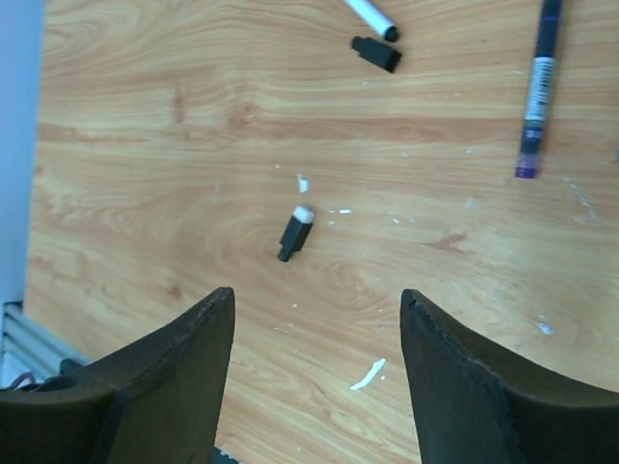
Could you estimate how far the table seen at [182, 101] is from the camera?
41.9 centimeters.
is the surface at [218, 207] nearer to camera compared to the black cap seen at [294, 233]
Reply YES or NO.
NO.
How far off is the surface at [231, 37] from whoever took this picture?
37.8 centimeters.
Pick the farther one: the surface at [190, 425] or the surface at [506, 271].
The surface at [506, 271].
What distance separates the surface at [224, 34] from the black cap seen at [294, 233]?
18.7 centimeters.
The surface at [506, 271] is how far from the table seen at [182, 101]?
31.5 centimeters.
How far do you reckon the surface at [190, 425] is from the surface at [446, 439]?
5.5 centimeters.
